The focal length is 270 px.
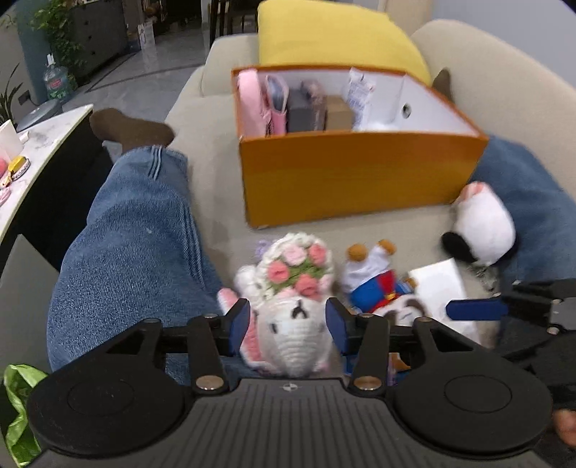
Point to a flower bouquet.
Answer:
[293,320]

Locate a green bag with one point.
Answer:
(18, 406)

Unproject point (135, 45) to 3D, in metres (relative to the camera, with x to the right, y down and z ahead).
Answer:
(-2.098, -2.665, 2.474)

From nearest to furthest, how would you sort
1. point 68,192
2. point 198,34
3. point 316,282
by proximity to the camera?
point 316,282, point 68,192, point 198,34

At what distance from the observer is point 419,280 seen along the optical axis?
258 millimetres

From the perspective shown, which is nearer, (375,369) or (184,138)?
(375,369)

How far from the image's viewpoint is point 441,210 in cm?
32.5

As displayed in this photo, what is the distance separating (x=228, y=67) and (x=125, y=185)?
20.29 inches

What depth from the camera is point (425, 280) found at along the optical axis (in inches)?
10.14

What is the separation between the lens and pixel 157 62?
6.533ft

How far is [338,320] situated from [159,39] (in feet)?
15.338

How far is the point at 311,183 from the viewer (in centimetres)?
24.2

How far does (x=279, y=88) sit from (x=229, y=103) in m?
0.269

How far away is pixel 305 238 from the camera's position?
0.206 m

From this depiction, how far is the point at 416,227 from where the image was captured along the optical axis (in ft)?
1.006

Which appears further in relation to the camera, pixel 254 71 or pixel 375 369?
pixel 254 71

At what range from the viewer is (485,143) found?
0.234 meters

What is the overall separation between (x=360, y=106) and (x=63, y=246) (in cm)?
76.2

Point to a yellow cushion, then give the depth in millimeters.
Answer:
[334, 39], 455 millimeters

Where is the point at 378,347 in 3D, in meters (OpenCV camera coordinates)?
(0.028, 0.033, 0.076)

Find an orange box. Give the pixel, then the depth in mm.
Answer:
(360,179), 250 mm
